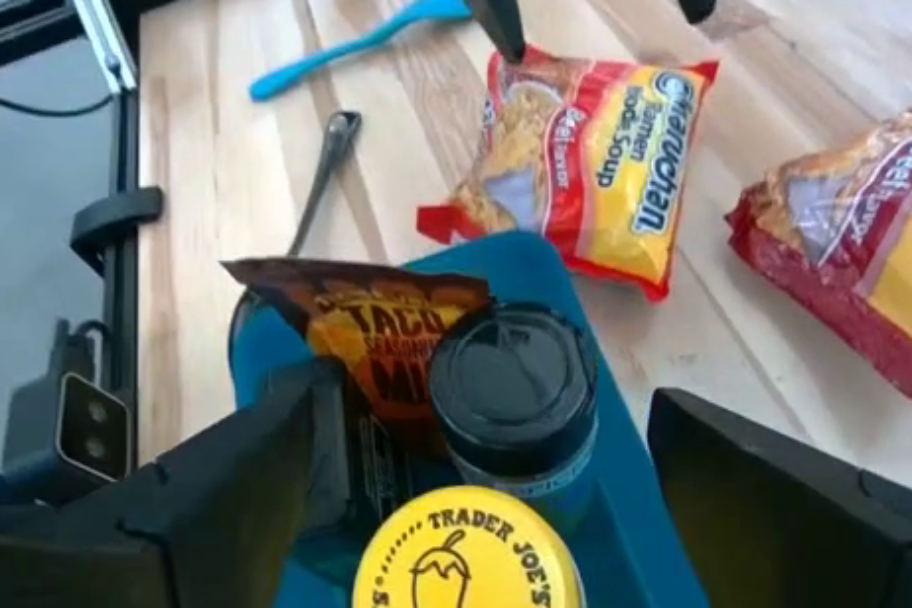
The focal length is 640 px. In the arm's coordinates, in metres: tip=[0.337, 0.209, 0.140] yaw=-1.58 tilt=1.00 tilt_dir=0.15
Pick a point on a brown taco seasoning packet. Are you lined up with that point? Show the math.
Brown taco seasoning packet: at (370, 312)
Spot straight below the gripper: (518, 494)
Error right in the picture ≈ -0.042 m
Error up in the picture ≈ 0.064 m
Picture right, in the arm's axes = (cos(yaw), sin(yaw)) = (cos(-1.58), sin(-1.58)) = (-0.009, -1.000)
Picture up, in the arm's axes = (-sin(yaw), cos(yaw)) = (1.000, -0.009)
Move = error right × picture right + error up × picture up = -0.042 × (-0.009, -1.000) + 0.064 × (1.000, -0.009) = (0.064, 0.041) m
Target = tip + move = (0.337, 0.209) + (0.064, 0.041) = (0.401, 0.250) m
Length of the move = √(0.064² + 0.041²) = 0.076 m
Lined up (within 0.02 m)? 0.076 ≥ 0.02, so no
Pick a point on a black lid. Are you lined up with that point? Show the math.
Black lid: at (514, 362)
Spot straight below the gripper: (518, 494)
Error right in the picture ≈ 0.002 m
Error up in the picture ≈ 0.036 m
Picture right, in the arm's axes = (cos(yaw), sin(yaw)) = (cos(-1.58), sin(-1.58)) = (-0.009, -1.000)
Picture up, in the arm's axes = (-sin(yaw), cos(yaw)) = (1.000, -0.009)
Move = error right × picture right + error up × picture up = 0.002 × (-0.009, -1.000) + 0.036 × (1.000, -0.009) = (0.036, -0.002) m
Target = tip + move = (0.337, 0.209) + (0.036, -0.002) = (0.373, 0.207) m
Length of the move = √(0.036² + (-0.002)²) = 0.036 m
Lined up (within 0.02 m)? 0.036 ≥ 0.02, so no
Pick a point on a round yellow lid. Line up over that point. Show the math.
Round yellow lid: at (466, 583)
Spot straight below the gripper: (518, 494)
Error right in the picture ≈ -0.012 m
Error up in the picture ≈ -0.019 m
Picture right, in the arm's axes = (cos(yaw), sin(yaw)) = (cos(-1.58), sin(-1.58)) = (-0.009, -1.000)
Picture up, in the arm's axes = (-sin(yaw), cos(yaw)) = (1.000, -0.009)
Move = error right × picture right + error up × picture up = -0.012 × (-0.009, -1.000) + (-0.019) × (1.000, -0.009) = (-0.019, 0.012) m
Target = tip + move = (0.337, 0.209) + (-0.019, 0.012) = (0.318, 0.221) m
Length of the move = √((-0.019)² + 0.012²) = 0.022 m
Lined up to begin with (within 0.02 m)? 0.022 ≥ 0.02, so no
